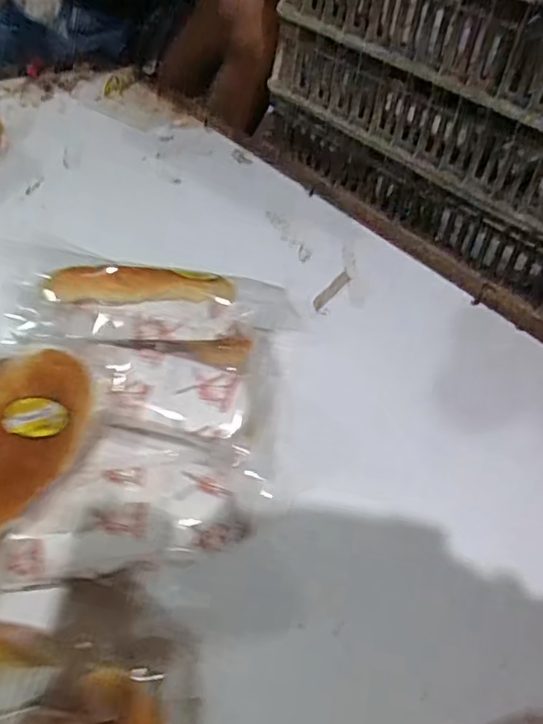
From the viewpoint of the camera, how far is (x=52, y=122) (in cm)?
78.4

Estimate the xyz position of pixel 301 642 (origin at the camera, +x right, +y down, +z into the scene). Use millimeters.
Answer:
(18, 171, 354)

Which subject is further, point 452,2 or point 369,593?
point 452,2

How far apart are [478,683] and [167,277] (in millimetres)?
333

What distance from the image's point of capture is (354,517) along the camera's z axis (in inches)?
16.26

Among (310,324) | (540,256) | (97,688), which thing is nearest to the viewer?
(97,688)

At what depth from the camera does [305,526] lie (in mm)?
401

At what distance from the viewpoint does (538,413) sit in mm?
531

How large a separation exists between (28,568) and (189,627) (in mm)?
100

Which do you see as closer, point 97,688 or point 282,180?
point 97,688

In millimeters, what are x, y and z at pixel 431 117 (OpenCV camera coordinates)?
(166, -256, 632)

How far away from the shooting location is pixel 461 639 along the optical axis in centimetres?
36.7

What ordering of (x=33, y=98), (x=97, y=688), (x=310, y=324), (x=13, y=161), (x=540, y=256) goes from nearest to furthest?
(x=97, y=688)
(x=310, y=324)
(x=540, y=256)
(x=13, y=161)
(x=33, y=98)

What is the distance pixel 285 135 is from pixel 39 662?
0.679 meters

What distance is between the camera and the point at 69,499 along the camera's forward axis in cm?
34.9

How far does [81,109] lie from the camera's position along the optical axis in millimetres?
826

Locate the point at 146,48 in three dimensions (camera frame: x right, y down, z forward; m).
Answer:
(-0.202, -0.506, 0.970)

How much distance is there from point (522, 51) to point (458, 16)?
0.075 metres

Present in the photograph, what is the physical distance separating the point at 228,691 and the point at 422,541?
0.165 metres

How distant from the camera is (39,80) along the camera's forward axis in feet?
2.902

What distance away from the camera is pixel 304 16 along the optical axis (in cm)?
69.5

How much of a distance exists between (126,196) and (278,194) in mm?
181

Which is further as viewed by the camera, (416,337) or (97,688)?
(416,337)
